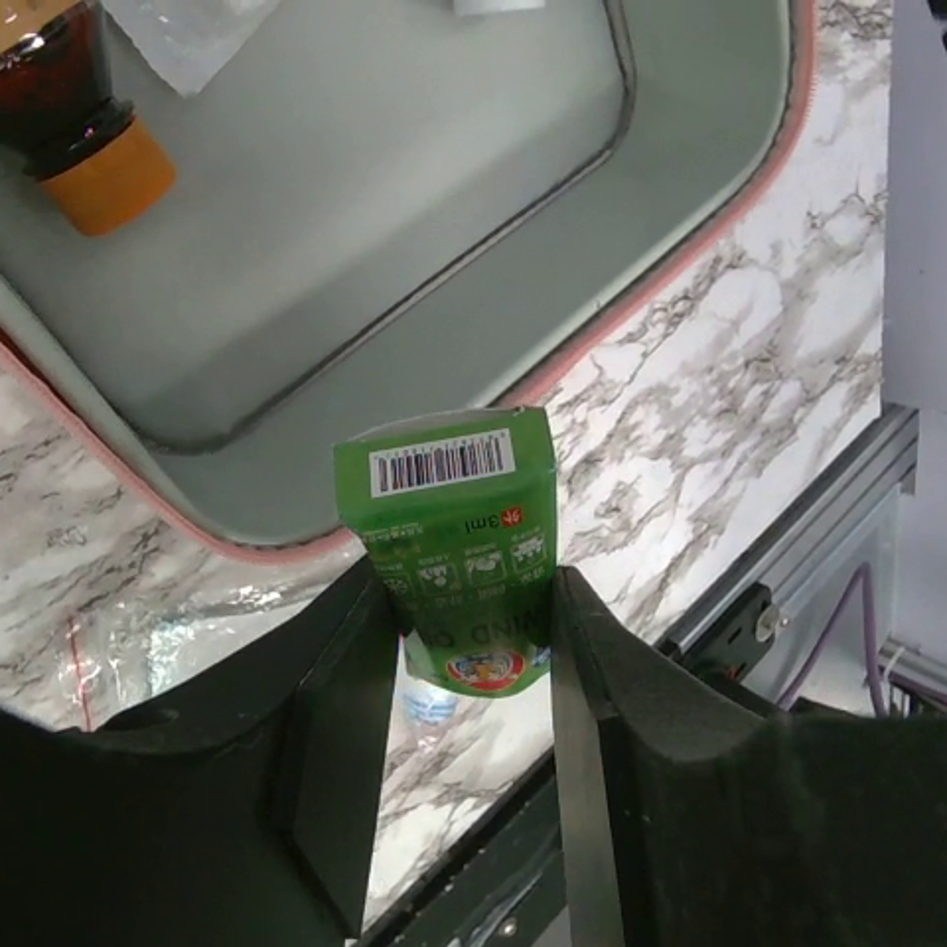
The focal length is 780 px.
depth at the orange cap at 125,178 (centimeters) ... 17.7
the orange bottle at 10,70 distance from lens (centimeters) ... 15.1
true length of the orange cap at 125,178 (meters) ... 0.027
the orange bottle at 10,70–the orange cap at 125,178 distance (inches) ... 1.2
